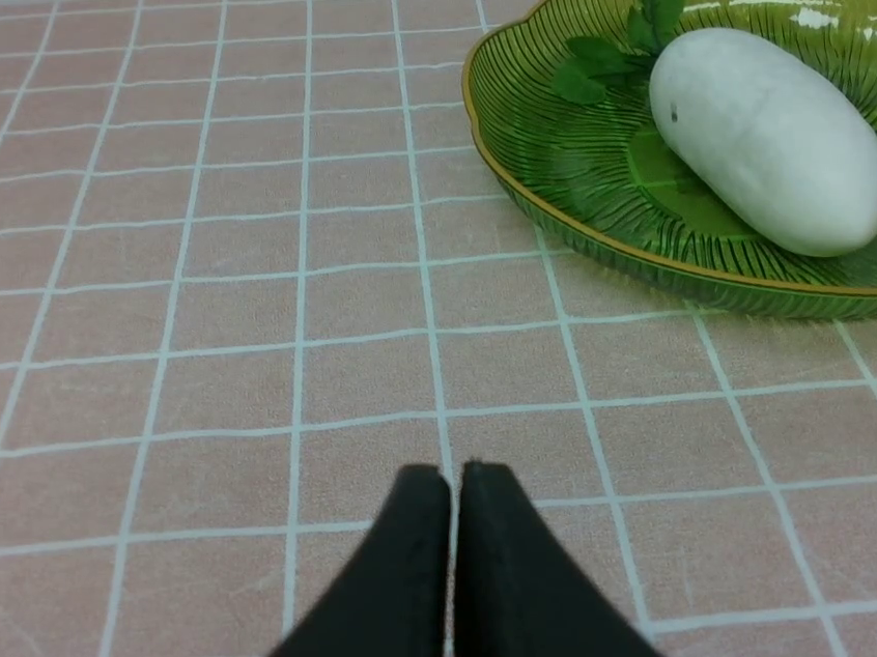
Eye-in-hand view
Estimate the white vegetable's real width, not how big it looks in the image. Reply in plain English. -> Approximately 2.3 inches.
I'd like the distance from the camera to the white vegetable. Reply in plain English. -> The white vegetable sits about 13.6 inches away.
